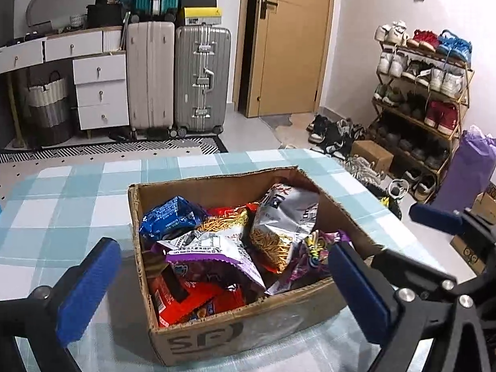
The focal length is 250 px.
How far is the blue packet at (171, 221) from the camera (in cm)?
30.0
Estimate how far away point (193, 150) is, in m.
1.93
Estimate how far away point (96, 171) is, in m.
0.55
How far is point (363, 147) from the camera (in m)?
1.75
